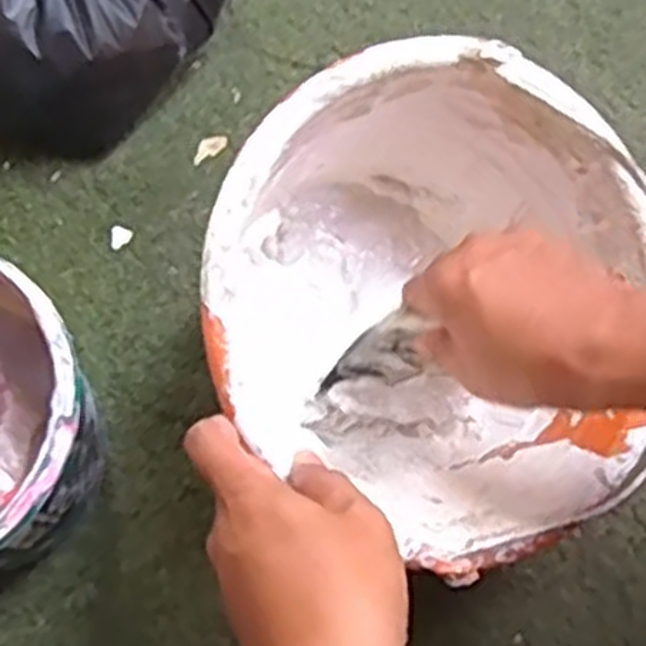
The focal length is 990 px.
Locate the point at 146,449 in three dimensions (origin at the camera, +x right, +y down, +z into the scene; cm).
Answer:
(-11.3, 8.0, 63.0)

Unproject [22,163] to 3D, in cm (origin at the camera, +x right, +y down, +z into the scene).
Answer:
(-20.9, -11.1, 67.1)

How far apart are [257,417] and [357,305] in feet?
0.316

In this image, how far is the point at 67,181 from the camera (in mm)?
669

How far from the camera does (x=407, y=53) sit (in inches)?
18.47

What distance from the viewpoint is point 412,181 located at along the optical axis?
601 mm

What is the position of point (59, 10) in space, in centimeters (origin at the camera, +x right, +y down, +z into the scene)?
(-16.2, -19.2, 59.0)

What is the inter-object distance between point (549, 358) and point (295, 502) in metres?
0.131

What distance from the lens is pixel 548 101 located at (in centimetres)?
49.8

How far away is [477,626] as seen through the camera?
1.963 ft

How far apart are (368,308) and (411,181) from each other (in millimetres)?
82

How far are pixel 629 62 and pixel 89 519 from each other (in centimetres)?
47.9

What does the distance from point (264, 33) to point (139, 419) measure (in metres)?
0.291

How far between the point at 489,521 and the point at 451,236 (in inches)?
7.88

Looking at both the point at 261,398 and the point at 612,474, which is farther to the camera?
the point at 261,398

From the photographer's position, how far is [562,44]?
2.289ft

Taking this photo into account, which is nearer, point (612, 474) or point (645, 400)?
point (645, 400)

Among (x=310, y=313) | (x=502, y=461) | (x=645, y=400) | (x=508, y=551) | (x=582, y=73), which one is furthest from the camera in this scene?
(x=582, y=73)

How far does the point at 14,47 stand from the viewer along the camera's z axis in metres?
0.584

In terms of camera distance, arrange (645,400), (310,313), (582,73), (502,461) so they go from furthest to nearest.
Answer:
(582,73) > (310,313) > (502,461) > (645,400)

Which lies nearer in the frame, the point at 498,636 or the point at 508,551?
the point at 508,551

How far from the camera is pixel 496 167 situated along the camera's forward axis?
0.560 m

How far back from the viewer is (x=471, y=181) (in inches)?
22.88
